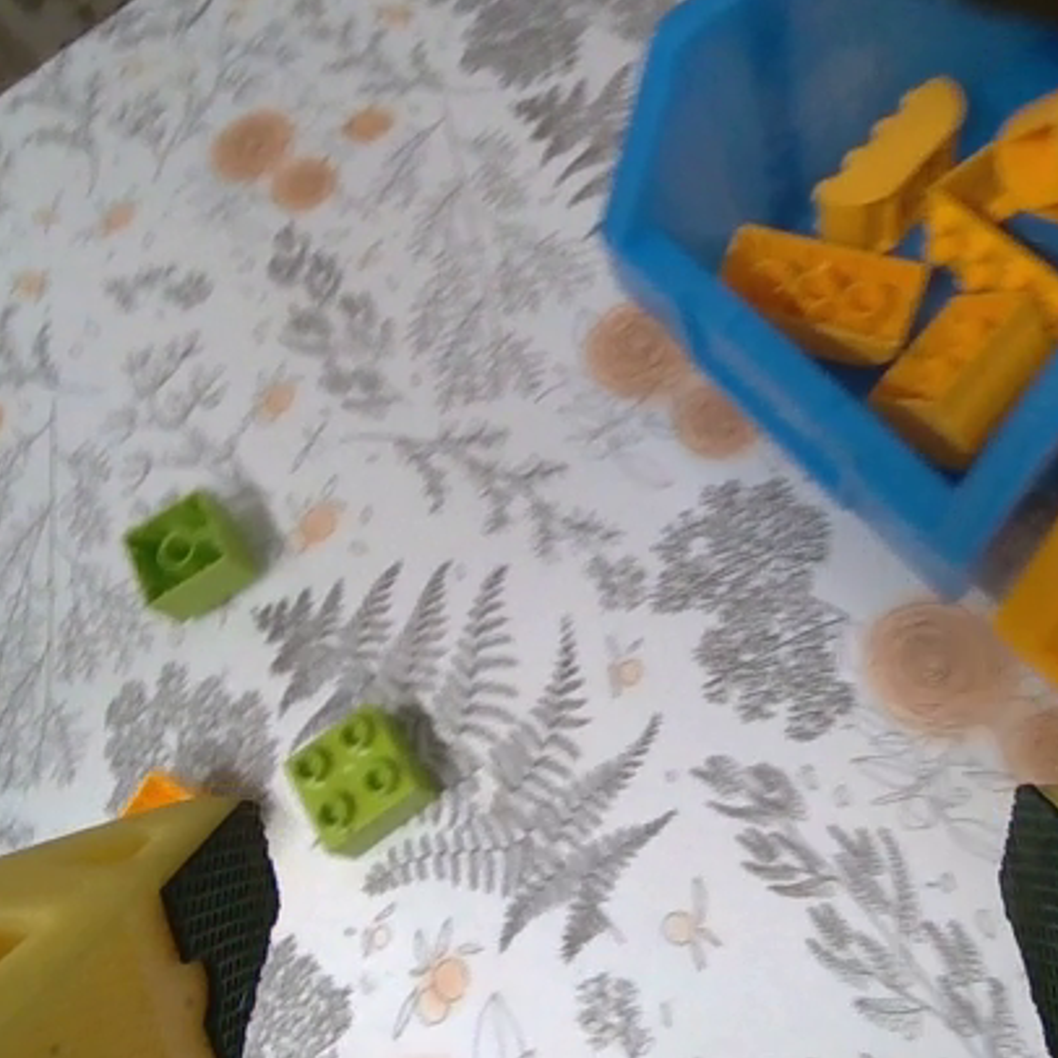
<question>If we moved the green brick @ (360, 780) instead of the camera, which way sideways would it need to go to be horizontally centred in the photo?</question>
<answer>right</answer>
<question>Is the green brick @ (360, 780) narrow enough for the jaws at an opening of 20 millimeters?</question>
<answer>no</answer>
